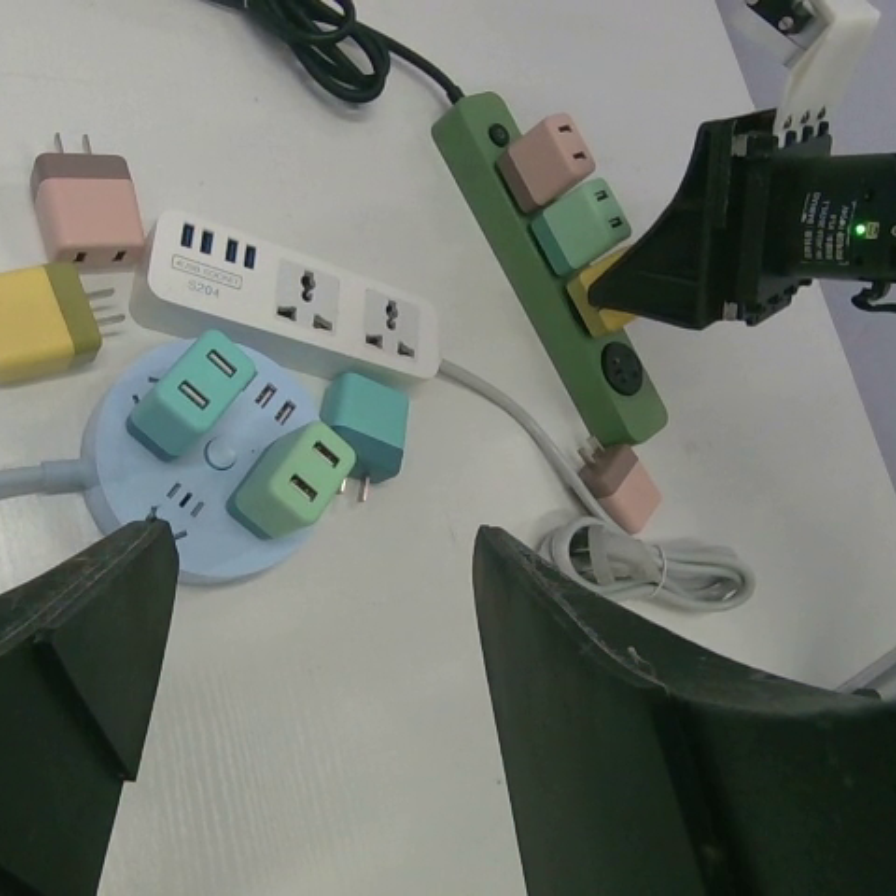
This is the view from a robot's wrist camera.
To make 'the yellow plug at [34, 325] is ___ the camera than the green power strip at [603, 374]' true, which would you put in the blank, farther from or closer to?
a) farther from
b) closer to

b

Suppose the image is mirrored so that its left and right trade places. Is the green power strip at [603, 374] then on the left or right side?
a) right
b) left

b

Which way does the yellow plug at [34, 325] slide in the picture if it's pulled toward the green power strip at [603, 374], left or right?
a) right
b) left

a

